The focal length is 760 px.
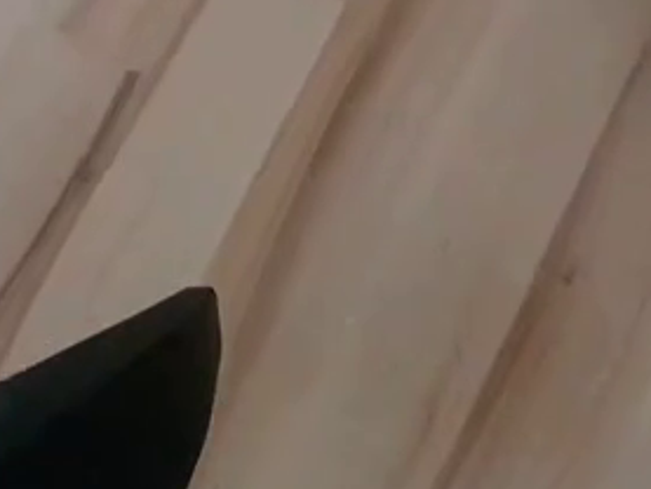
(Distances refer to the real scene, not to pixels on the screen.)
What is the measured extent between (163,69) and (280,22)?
0.136 feet

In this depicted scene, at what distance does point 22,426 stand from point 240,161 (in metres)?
0.184

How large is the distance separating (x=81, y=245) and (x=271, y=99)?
77 millimetres

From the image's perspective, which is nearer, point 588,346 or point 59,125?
point 588,346

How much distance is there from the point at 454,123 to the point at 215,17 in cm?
8.7

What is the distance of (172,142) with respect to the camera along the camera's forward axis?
0.254 m

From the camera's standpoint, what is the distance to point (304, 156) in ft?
0.809

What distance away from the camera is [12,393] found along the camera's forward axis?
77 millimetres

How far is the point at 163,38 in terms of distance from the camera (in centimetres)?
25.6

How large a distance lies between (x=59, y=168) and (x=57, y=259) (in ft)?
0.097

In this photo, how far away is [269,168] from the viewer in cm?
24.8

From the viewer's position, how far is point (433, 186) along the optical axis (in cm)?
24.0

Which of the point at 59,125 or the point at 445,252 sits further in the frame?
the point at 59,125

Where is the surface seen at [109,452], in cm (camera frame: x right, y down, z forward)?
(-2.1, 2.1, 8.0)

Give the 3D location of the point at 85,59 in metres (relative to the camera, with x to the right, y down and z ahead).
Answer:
(-0.078, -0.061, 0.260)

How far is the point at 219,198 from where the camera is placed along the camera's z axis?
25.0 centimetres

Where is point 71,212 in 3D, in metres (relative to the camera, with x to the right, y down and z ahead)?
(-0.080, -0.011, 0.257)

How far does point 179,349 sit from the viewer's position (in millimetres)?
95

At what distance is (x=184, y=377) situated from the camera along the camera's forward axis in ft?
0.318

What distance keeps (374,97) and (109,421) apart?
18.1 centimetres
